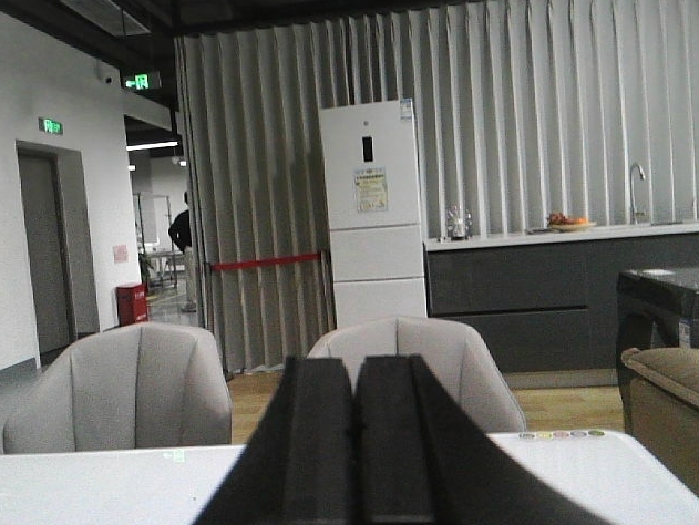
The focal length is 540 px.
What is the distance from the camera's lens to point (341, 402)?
0.098 meters

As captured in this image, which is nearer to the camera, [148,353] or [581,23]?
[148,353]

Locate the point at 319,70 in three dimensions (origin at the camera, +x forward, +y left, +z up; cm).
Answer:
(394.0, 21.7, 139.6)

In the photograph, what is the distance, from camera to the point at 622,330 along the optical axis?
2153 mm

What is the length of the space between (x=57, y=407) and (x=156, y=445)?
232mm

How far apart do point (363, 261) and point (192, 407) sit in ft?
7.261

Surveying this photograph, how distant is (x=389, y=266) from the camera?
3335 millimetres

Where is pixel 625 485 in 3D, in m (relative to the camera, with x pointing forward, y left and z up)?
(0.749, -0.370, -0.299)

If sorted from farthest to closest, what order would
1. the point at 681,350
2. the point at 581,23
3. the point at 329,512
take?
the point at 581,23
the point at 681,350
the point at 329,512

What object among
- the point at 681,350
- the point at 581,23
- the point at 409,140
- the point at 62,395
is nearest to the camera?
the point at 62,395

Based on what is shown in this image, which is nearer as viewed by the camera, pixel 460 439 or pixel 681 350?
pixel 460 439

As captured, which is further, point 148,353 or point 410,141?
point 410,141

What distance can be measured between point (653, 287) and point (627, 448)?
135.4 cm

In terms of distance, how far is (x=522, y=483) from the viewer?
80mm

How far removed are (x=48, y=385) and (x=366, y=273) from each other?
2289 millimetres

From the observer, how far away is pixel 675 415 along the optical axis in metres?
1.478

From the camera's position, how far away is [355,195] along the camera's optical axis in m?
3.301

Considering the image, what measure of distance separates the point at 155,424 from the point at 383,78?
319.0 cm

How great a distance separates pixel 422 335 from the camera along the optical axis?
1.147 metres

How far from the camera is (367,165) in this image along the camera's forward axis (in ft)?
10.702

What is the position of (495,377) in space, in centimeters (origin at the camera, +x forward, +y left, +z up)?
(106.7, -28.3, -22.1)

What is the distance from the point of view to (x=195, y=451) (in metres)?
0.959

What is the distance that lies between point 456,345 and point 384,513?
107.9cm
